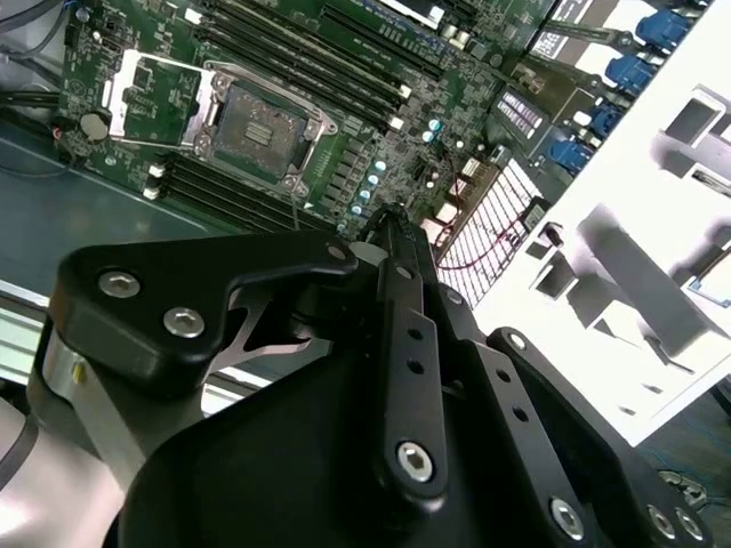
pixel (x=366, y=531) depth estimate = 6.1 cm.
deeper of pixel (x=386, y=121) and pixel (x=38, y=464) = Pixel (x=38, y=464).
camera-to-pixel (x=185, y=179) distance = 35.8 cm.
depth reading for pixel (x=130, y=464) = 6.7 cm.
camera range to pixel (x=492, y=30) = 29.7 cm.
